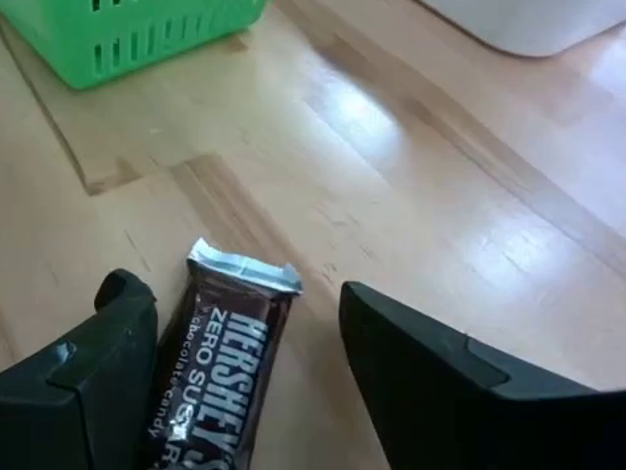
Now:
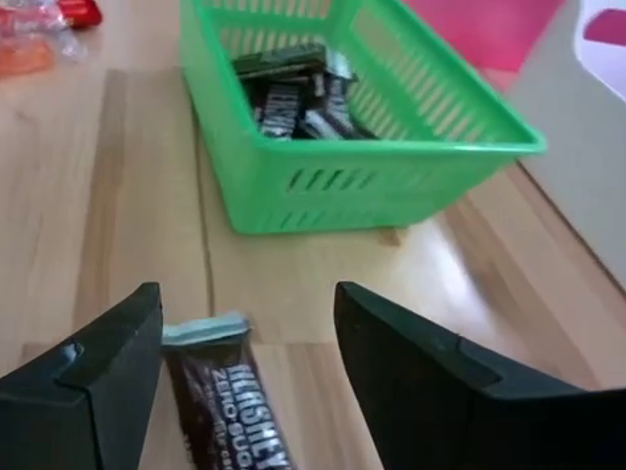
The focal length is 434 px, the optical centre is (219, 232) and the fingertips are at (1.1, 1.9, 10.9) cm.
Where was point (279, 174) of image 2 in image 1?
out of view
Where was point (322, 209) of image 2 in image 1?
[149, 23]
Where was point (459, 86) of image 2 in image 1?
out of view
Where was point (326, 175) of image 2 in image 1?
out of view
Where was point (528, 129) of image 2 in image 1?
out of view
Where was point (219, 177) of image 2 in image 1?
[24, 35]
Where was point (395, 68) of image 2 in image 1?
out of view
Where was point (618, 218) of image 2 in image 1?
out of view
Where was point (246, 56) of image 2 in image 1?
out of view
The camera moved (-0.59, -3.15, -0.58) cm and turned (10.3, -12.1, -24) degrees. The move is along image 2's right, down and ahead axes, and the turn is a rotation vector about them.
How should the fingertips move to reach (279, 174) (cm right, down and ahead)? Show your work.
In image 1: out of view, so can't triangulate
Depth by eye ≈ 13.1 cm
Right of the camera = (x − centre x) × depth ÷ focal length = (279 − 219) × 13.1 ÷ 434 = 1.8 cm
Down from the camera = (y − centre y) × depth ÷ focal length = (174 − 232) × 13.1 ÷ 434 = -1.8 cm
From the fingertips = (right, down, depth) − fingertips = (1.8, -1.8, 13.1) − (1.1, 1.9, 10.9) = (0.7, -3.7, 2.2) cm
Is that point where the fingertips would close? no
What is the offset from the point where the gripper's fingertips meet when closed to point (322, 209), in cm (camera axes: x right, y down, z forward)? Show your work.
In image 1: (149, 23)
Lens distortion: small
Corrected for the turn = (149, 23) rotated by (-10.3, 12.1, 24) degrees = (310, 118)
Parallax in y = 118 − 209 = -91 px
Pixels from centre = 118 − 232 = -114 px
Depth = (focal length × move down − pixels from centre × move ahead) ÷ parallax = (434 × (-3.15) − (-114) × (-0.58)) ÷ (-91) = (-1367.1 − 66.12) ÷ (-91) = -1433.22 ÷ (-91) = 15.7 cm
Right of the camera = (x − centre x) × depth ÷ focal length = (322 − 219) × 15.7 ÷ 434 = 3.7 cm
Down from the camera = (y − centre y) × depth ÷ focal length = (209 − 232) × 15.7 ÷ 434 = -0.8 cm
From the fingertips = (right, down, depth) − fingertips = (3.7, -0.8, 15.7) − (1.1, 1.9, 10.9) = (2.6, -2.7, 4.8) cm
Is that point where the fingertips would close? no
